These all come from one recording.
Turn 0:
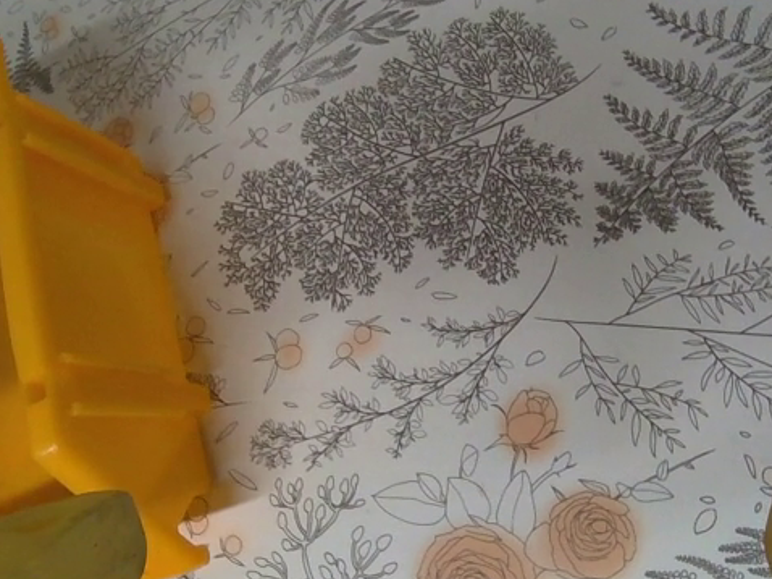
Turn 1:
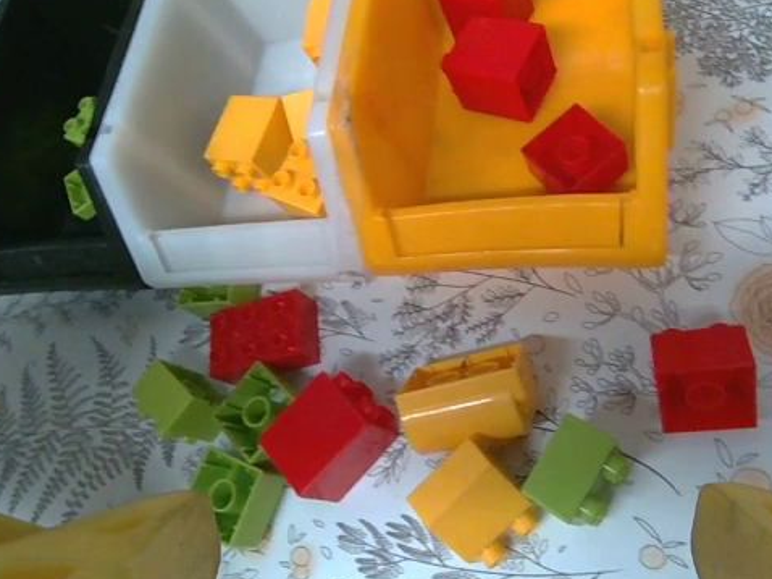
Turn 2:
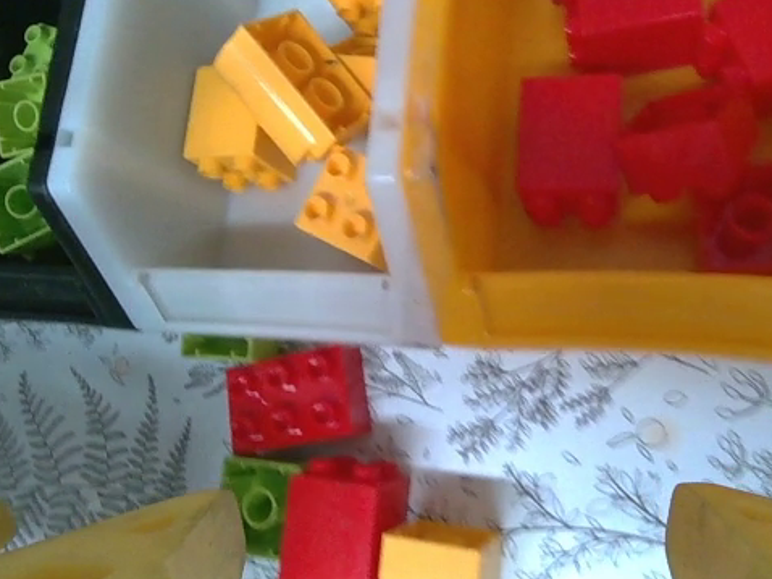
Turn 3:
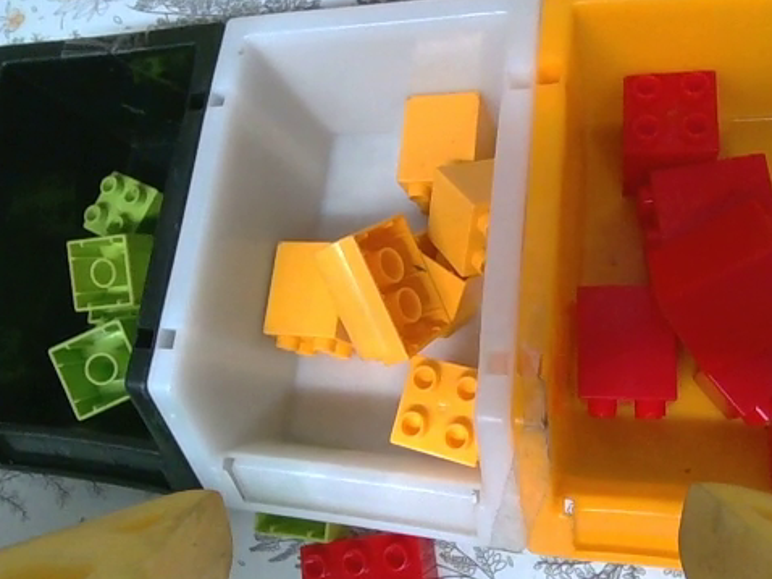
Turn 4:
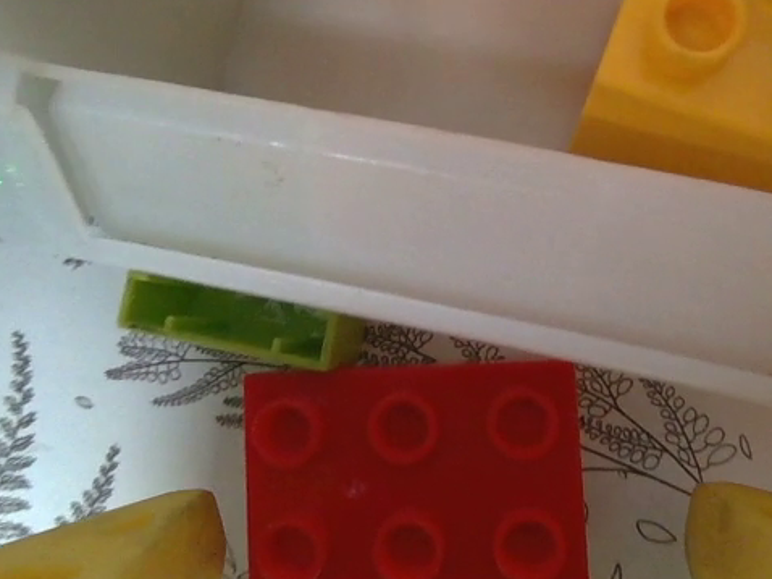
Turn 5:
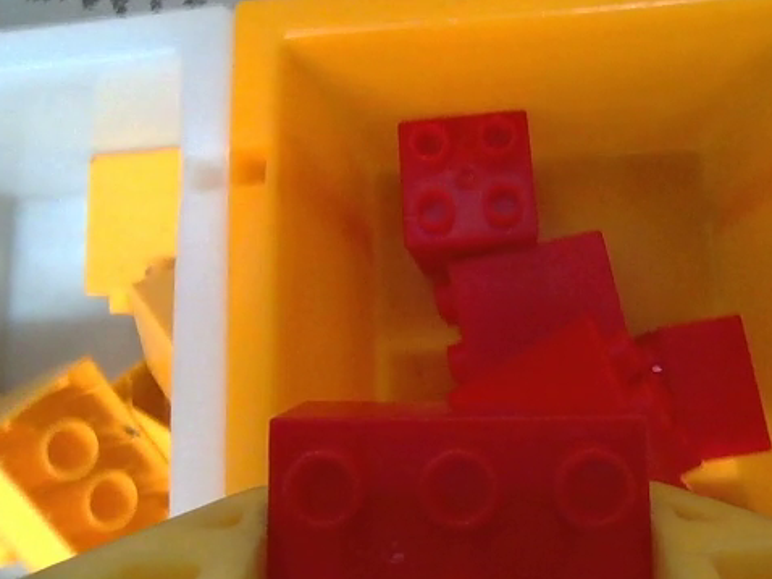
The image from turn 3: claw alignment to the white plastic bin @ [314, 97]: 0.057 metres to the left, 0.027 metres up
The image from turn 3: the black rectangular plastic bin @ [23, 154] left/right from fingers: 0.189 metres to the left
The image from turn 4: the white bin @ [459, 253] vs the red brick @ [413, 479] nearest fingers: The red brick
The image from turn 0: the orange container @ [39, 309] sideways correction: 0.112 metres to the left
